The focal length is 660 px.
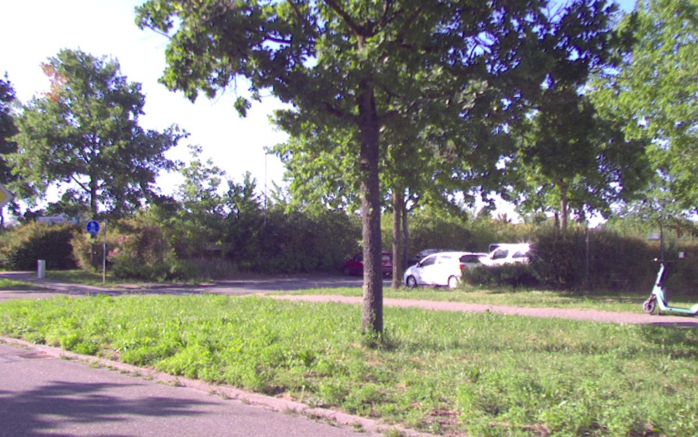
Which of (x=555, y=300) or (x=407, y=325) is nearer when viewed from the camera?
(x=407, y=325)

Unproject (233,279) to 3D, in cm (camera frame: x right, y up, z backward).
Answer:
(-639, -329, -3619)

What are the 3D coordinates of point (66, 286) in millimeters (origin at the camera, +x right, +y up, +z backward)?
(-12874, -2985, -29594)

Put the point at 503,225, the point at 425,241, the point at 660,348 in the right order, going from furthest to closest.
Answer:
the point at 503,225 > the point at 425,241 > the point at 660,348

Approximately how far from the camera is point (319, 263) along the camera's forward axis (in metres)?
39.8

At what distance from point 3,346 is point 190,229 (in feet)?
86.6

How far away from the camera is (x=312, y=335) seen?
34.5 feet

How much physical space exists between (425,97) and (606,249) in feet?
49.1

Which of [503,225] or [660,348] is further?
[503,225]

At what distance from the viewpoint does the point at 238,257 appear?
3786 cm

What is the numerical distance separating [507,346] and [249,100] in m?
6.23

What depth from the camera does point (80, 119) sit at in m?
33.6

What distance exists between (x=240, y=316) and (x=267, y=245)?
24070 mm

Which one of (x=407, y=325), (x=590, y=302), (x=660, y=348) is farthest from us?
(x=590, y=302)

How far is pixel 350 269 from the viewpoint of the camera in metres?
39.5

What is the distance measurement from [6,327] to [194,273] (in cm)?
1978

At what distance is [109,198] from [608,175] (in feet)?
76.6

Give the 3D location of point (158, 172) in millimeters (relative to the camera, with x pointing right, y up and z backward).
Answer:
(-10004, 2318, -34370)

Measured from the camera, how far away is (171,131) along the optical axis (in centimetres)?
3486

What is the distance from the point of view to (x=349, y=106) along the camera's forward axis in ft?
34.4

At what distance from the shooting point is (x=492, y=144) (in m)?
11.8

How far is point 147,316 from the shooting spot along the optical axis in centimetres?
1416
